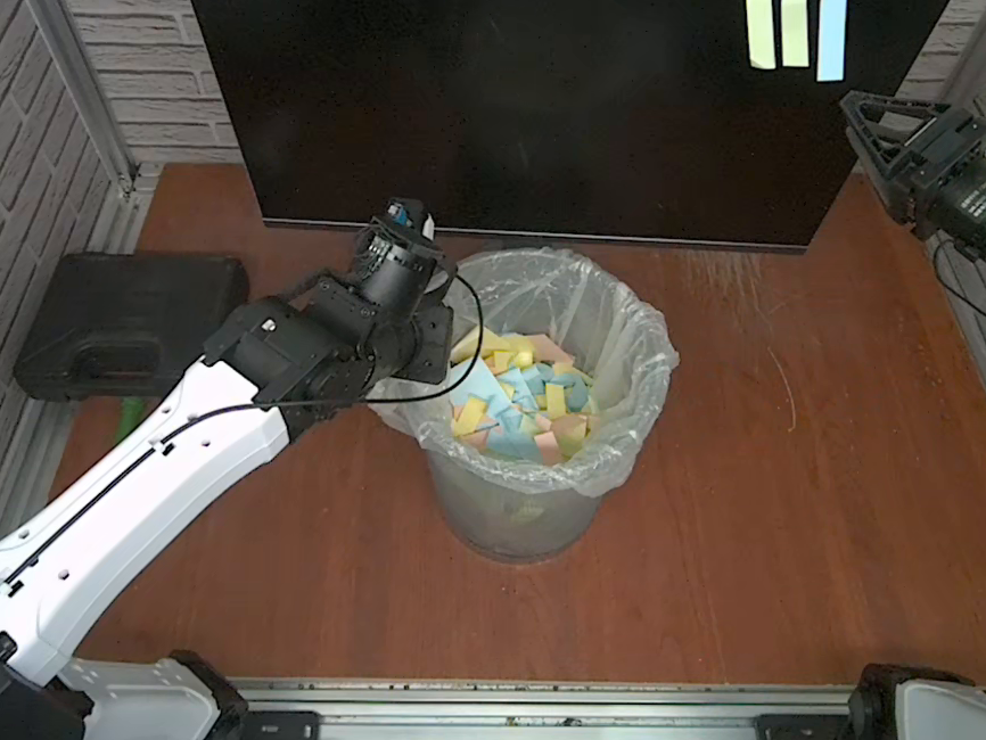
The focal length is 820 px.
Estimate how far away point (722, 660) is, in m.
0.815
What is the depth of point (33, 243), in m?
1.024
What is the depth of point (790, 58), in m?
0.641
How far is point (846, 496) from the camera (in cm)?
92.3
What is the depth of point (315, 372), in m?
0.498
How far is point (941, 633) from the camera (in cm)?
83.5
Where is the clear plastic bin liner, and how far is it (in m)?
(553, 383), 0.901 m
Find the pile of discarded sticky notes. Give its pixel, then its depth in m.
(519, 394), 0.855 m
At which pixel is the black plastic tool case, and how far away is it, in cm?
(97, 335), 96.0 cm
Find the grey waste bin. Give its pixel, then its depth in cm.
(519, 520), 77.1 cm
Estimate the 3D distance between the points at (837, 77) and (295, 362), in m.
0.476
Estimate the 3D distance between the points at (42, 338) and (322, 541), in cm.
41.4
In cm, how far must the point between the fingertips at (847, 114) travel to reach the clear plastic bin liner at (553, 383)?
41.2
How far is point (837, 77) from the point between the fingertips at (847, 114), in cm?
3.4
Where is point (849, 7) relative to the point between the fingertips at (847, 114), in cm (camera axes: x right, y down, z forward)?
0.1, -8.4, -0.1
